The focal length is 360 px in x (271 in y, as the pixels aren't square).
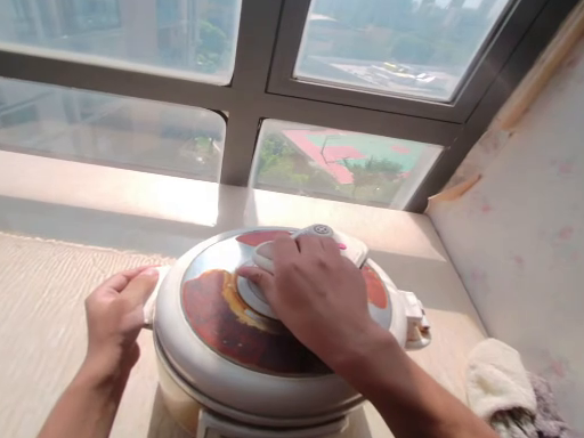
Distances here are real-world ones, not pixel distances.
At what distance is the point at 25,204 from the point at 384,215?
83.1cm

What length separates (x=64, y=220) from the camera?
2.331 ft

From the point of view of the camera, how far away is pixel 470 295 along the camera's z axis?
0.73 metres

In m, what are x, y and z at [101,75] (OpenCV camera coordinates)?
(-0.430, -0.431, 0.753)

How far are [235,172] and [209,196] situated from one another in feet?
0.37

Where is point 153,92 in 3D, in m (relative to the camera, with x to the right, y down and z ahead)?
(-0.319, -0.386, 0.776)

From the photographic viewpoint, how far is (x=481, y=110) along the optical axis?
74.0 cm

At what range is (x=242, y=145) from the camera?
2.799 feet

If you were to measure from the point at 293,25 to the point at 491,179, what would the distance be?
563mm

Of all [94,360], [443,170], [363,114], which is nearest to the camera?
[94,360]

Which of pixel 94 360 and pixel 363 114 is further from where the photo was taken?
pixel 363 114

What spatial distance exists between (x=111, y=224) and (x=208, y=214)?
7.77 inches

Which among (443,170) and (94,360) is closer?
(94,360)

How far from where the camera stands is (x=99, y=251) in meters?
0.68

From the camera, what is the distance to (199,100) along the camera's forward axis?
77.2cm

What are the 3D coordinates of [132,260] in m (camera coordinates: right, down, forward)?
(-0.299, 0.102, 0.672)

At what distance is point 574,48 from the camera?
1.827ft

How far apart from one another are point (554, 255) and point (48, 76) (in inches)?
44.32

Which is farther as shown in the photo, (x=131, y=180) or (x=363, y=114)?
(x=131, y=180)

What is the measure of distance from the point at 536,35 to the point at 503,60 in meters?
0.07

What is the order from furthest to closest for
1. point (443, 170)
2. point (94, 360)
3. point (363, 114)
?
point (443, 170) > point (363, 114) > point (94, 360)

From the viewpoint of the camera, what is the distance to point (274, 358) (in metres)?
0.30

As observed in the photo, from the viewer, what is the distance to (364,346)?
26.7 cm
